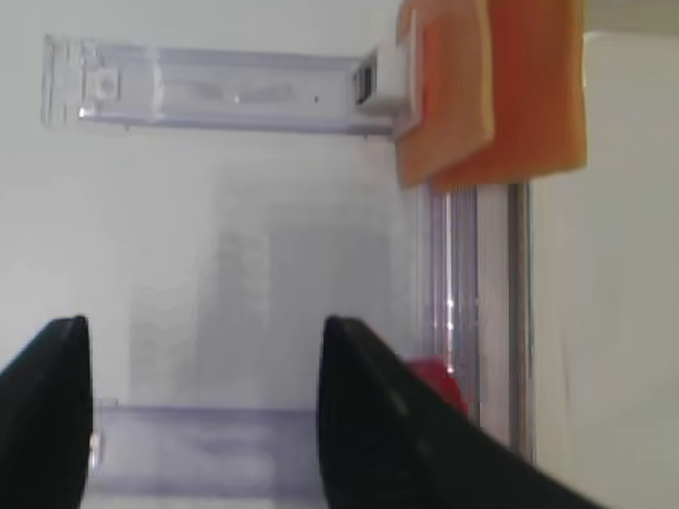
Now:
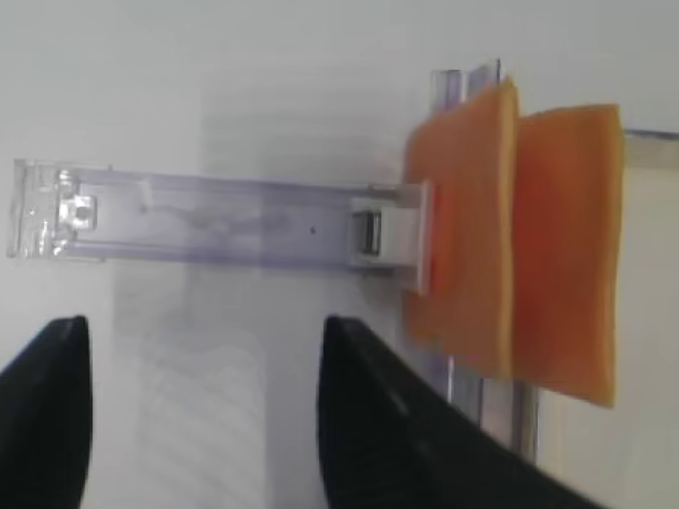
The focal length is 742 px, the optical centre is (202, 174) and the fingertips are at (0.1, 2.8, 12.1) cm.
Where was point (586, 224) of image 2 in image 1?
[554, 17]
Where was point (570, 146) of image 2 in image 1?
out of view
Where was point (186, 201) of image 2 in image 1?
[200, 74]
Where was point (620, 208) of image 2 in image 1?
out of view
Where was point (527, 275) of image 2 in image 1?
[507, 83]
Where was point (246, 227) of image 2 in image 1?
[256, 96]
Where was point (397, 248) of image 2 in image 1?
[391, 82]
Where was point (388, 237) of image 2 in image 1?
[383, 75]
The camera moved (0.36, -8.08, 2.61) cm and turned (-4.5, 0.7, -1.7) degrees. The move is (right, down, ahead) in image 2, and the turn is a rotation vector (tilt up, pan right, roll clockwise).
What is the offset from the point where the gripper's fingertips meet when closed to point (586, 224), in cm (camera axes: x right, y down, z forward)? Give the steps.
Same point in image 1: (554, 17)
Lens distortion: small
Corrected for the turn = (554, 17) rotated by (4.5, -0.7, 1.7) degrees = (555, -33)
Disparity in y = -33 − 224 = -257 px
Pixels from centre = -33 − 174 = -207 px
Depth = (focal length × move down − pixels from centre × move ahead) / disparity = (742 × (-8.08) − (-207) × 2.61) / (-257) = (-5995.36 − (-540.27)) / (-257) = -5455.09 / (-257) = 21.2 cm
Right of the camera ≈ 10.8 cm
Down from the camera ≈ 1.4 cm
Offset = (right, down, depth) − fingertips = (10.8, 1.4, 21.2) − (0.1, 2.8, 12.1) = (10.7, -1.4, 9.1) cm
Between the fingers? no
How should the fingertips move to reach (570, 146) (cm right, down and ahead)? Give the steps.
Same point in image 1: out of view, so can't triangulate
Depth by eye ≈ 22.2 cm
Right of the camera = (x − centre x) × depth / focal length = (570 − 202) × 22.2 / 742 = 11.0 cm
Down from the camera = (y − centre y) × depth / focal length = (146 − 174) × 22.2 / 742 = -0.8 cm
Offset = (right, down, depth) − fingertips = (11.0, -0.8, 22.2) − (0.1, 2.8, 12.1) = (10.9, -3.6, 10.1) cm
Between the fingers? no
